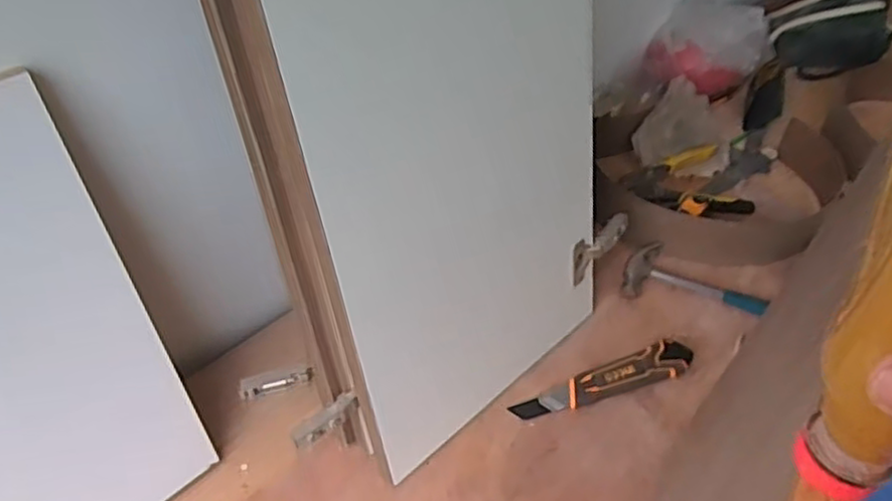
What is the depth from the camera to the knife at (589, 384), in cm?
83.4
